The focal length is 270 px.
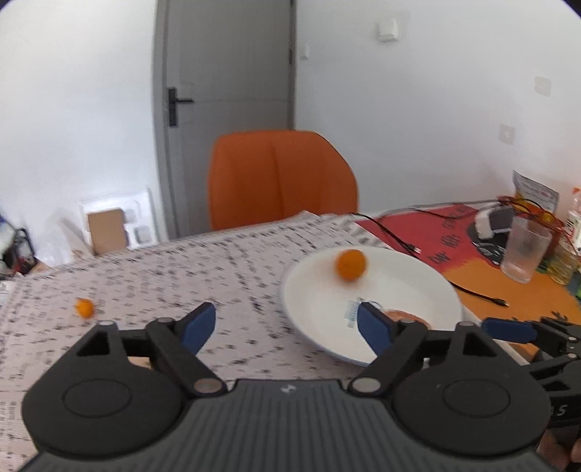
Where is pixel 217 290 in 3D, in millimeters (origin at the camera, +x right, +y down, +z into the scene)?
(-90, 61, 330)

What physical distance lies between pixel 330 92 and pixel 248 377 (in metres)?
1.403

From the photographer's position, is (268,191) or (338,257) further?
(268,191)

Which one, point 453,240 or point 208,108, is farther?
point 208,108

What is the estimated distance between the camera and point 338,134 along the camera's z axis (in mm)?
1285

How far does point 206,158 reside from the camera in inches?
60.07

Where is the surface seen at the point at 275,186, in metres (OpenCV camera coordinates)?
(-0.039, -0.165, 0.790)

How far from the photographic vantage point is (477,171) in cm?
67.1

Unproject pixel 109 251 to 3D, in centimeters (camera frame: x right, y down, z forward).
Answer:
(-110.0, 5.5, 139.9)

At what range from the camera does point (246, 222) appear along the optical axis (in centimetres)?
71.0

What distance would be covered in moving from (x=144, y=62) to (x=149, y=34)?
18.2 centimetres

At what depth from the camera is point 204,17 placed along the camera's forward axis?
111.7cm

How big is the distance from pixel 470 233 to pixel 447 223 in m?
0.067

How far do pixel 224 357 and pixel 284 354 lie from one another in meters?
0.059

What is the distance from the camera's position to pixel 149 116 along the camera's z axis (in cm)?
127.5

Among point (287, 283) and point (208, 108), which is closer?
point (287, 283)

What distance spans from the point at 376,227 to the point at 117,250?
1524mm

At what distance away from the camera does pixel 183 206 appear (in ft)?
5.175

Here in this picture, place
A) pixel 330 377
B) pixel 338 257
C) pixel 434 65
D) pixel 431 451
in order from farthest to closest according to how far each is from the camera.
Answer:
pixel 434 65, pixel 338 257, pixel 330 377, pixel 431 451

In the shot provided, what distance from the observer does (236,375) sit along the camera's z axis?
0.223m

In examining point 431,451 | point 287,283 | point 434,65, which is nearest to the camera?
point 431,451

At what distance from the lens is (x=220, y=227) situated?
2.138ft

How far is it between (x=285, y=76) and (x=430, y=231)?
4.824 feet
